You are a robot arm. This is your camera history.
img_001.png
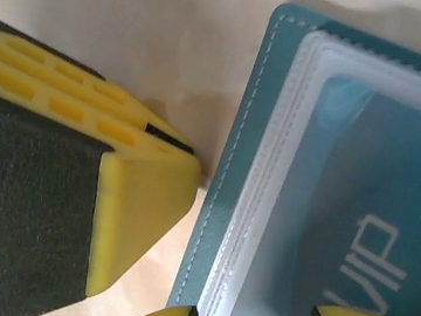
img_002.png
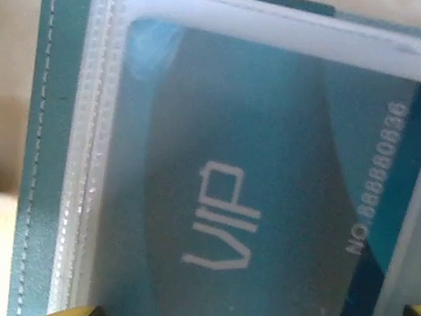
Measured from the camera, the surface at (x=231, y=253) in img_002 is 8.3 centimetres away.
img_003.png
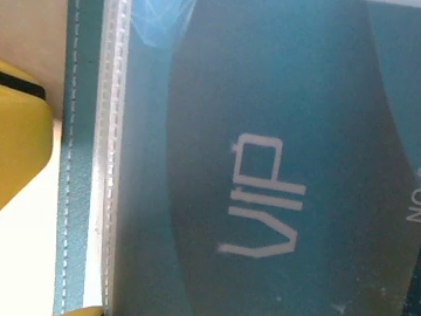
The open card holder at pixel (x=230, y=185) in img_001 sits 11.1 centimetres from the camera.
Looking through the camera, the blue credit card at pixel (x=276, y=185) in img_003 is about 7.0 centimetres away.
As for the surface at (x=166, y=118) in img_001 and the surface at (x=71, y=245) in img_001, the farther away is the surface at (x=166, y=118) in img_001.
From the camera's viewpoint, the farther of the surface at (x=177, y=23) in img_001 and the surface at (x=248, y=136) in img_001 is the surface at (x=177, y=23) in img_001.
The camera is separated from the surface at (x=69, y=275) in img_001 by 10.0 centimetres.
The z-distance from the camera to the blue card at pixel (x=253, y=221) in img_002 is 8.1 centimetres.
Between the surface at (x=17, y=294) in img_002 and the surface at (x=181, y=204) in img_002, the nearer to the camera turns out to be the surface at (x=181, y=204) in img_002.
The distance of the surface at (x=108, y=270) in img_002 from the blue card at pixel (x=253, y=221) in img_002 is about 3.1 centimetres.
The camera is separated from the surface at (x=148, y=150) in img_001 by 10.7 centimetres.
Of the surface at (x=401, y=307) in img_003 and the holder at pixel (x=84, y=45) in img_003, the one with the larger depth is the holder at pixel (x=84, y=45) in img_003.
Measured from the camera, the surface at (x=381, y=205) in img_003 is 6.8 centimetres away.
